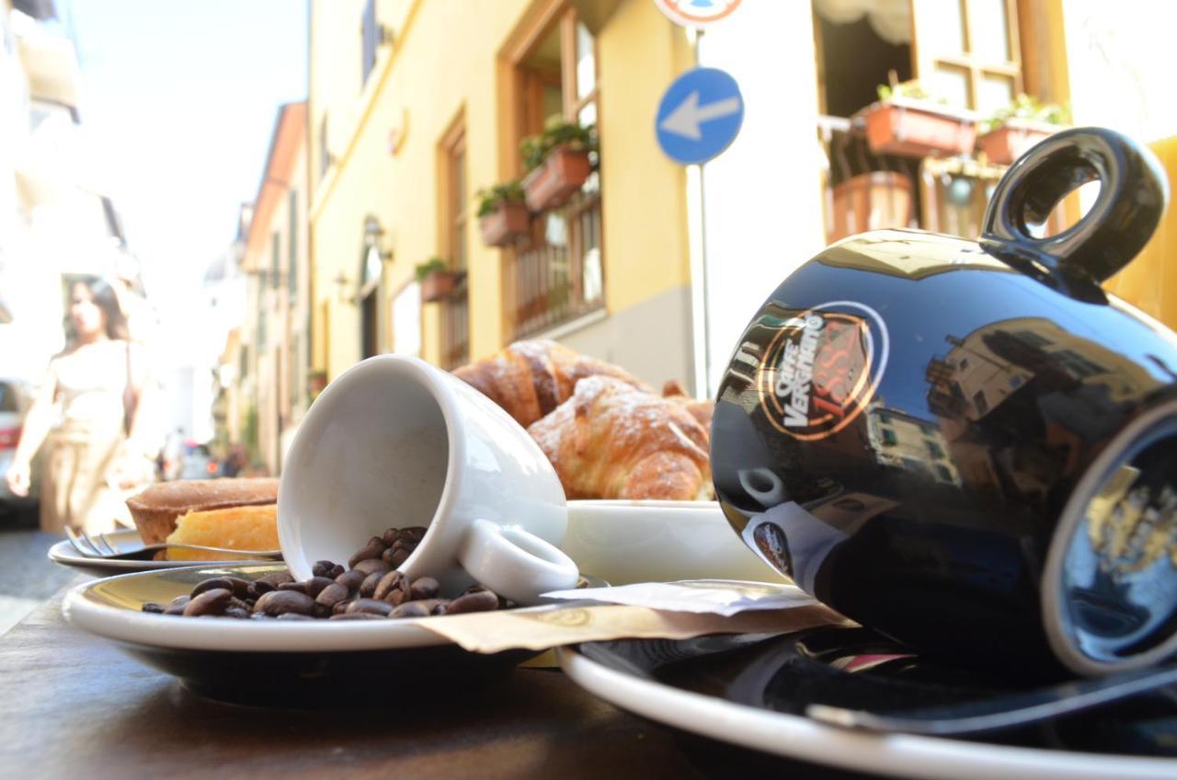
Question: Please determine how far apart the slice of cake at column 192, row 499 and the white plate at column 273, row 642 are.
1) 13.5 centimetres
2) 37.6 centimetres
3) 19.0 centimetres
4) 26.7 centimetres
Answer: 4)

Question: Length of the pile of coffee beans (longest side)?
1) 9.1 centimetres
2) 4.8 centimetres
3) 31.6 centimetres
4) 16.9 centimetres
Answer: 1)

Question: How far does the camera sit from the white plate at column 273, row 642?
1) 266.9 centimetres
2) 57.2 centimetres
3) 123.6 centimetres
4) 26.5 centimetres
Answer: 4)

